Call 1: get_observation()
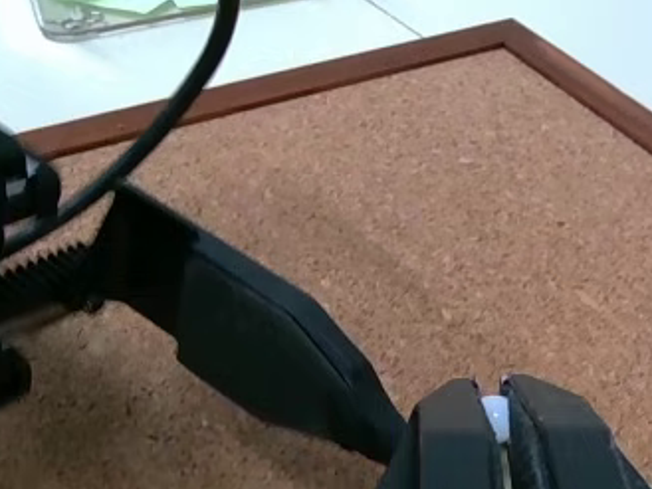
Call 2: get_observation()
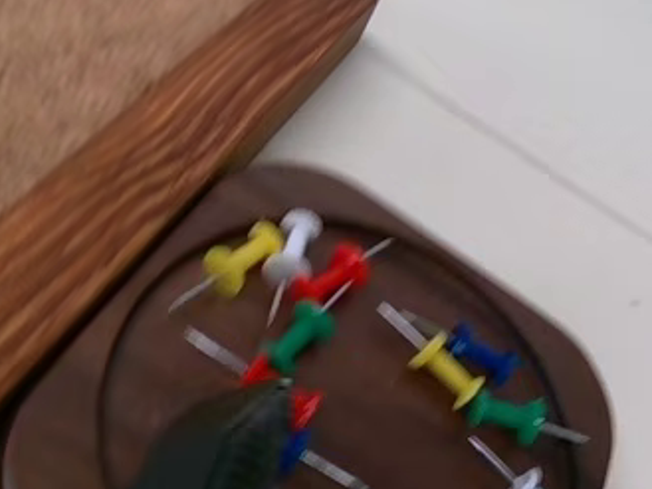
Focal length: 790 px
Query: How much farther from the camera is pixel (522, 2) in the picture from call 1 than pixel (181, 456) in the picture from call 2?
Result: 0.319 m
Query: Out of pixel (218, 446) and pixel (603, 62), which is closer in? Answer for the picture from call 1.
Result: Pixel (218, 446)
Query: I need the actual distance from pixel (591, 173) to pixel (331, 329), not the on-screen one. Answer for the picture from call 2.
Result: ~0.113 m
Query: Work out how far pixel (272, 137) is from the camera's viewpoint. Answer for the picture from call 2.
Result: ~0.172 m
